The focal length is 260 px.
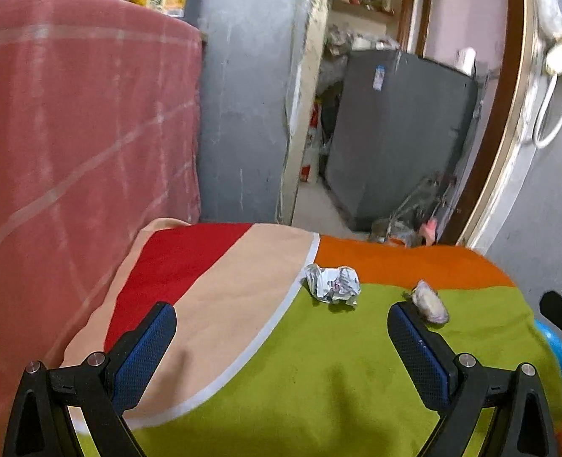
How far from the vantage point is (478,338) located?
18.3 cm

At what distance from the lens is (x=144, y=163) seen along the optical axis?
10.49 inches

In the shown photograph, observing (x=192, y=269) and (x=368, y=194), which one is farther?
(x=368, y=194)

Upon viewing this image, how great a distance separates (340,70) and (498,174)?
105.5 cm

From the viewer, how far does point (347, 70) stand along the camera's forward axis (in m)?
1.149

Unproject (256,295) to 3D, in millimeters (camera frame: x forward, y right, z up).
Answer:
(202, -19, -53)

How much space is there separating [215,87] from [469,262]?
564 mm

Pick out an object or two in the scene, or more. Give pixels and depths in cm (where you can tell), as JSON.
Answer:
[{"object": "striped cloth", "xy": [298, 368], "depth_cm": 16.1}, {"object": "crumpled white paper ball", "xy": [333, 285], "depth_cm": 20.2}, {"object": "pink checked cloth", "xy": [46, 149]}]

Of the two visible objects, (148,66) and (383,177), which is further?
(383,177)

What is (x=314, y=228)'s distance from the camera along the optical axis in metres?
1.202

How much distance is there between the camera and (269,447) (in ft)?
0.358

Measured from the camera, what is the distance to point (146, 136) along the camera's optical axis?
0.255 metres

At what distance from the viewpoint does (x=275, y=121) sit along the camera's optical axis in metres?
0.546

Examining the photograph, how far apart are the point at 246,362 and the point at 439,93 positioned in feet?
3.768

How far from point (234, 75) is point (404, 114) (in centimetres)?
72.3

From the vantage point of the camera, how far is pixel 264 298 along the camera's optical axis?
20.1 cm

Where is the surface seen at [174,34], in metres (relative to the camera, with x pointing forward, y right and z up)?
(0.253, -0.142, 0.260)

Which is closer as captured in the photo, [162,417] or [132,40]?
[162,417]
